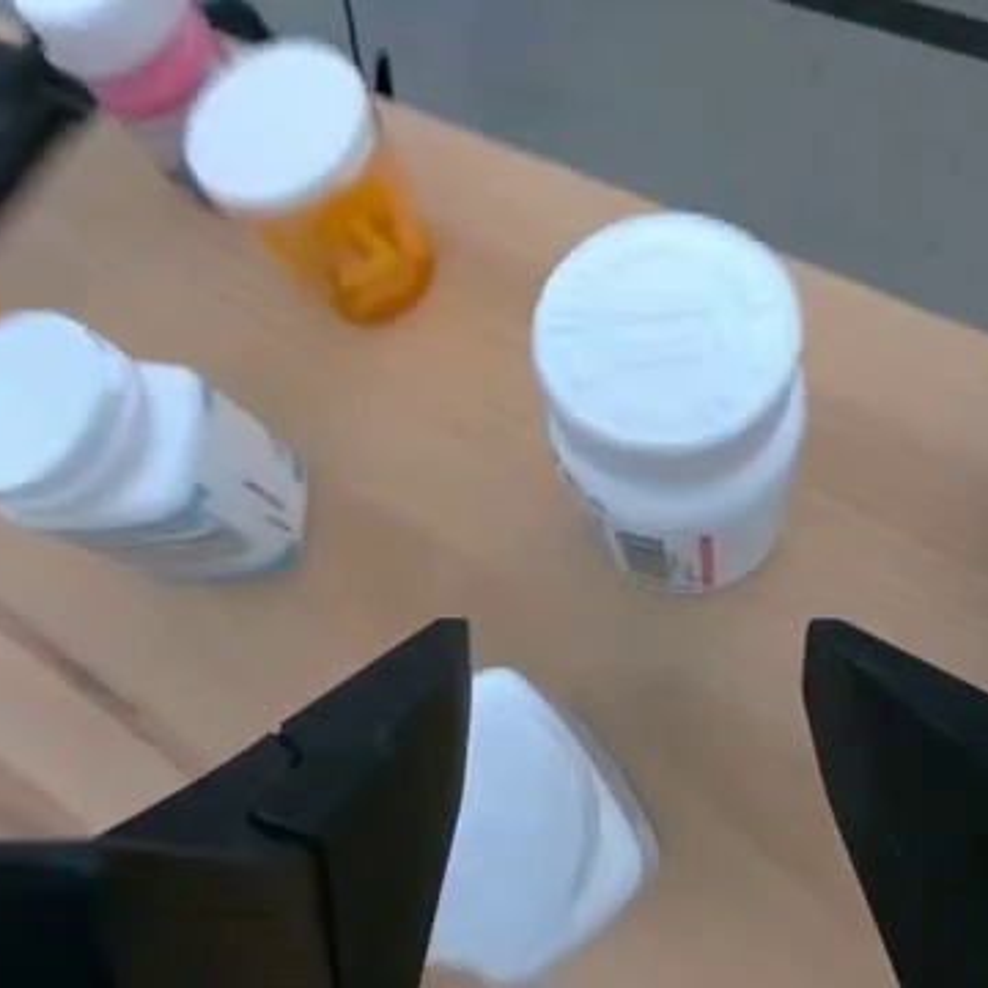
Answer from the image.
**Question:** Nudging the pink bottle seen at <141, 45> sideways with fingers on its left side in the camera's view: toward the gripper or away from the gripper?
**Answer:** toward the gripper

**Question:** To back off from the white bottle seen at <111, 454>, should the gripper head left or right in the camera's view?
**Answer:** right

